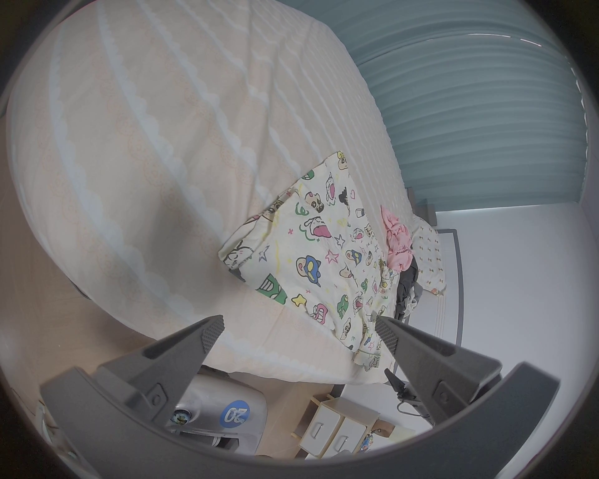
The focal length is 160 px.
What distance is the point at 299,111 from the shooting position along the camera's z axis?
0.248 m

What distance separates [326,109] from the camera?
32.5 centimetres

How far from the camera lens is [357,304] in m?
0.332

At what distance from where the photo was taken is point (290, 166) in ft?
0.749

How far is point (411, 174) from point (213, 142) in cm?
180.9

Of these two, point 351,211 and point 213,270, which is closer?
point 213,270

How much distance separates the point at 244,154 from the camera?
16.8cm

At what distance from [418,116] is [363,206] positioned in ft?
4.241

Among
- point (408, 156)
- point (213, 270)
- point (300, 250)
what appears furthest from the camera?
point (408, 156)

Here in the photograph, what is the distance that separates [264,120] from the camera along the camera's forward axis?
0.605 ft

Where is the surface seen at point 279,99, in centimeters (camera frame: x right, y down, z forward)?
(-3.3, -23.1, 21.4)

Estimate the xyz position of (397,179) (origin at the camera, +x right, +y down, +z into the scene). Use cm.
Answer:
(66.0, -40.0, 94.0)

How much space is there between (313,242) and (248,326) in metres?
0.138

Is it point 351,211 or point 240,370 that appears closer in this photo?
point 240,370

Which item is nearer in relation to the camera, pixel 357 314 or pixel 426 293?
pixel 357 314

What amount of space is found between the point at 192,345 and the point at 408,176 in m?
1.894

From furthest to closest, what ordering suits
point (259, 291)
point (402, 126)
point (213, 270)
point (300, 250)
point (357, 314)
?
point (402, 126) → point (357, 314) → point (300, 250) → point (259, 291) → point (213, 270)

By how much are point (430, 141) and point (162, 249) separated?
5.795 ft

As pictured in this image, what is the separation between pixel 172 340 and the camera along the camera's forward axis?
0.163 feet

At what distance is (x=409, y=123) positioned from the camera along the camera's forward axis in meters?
0.995

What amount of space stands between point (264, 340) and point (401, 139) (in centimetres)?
168.8

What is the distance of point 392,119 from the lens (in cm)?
103.9

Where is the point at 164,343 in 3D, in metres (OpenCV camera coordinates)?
(-0.054, 0.041, 0.046)
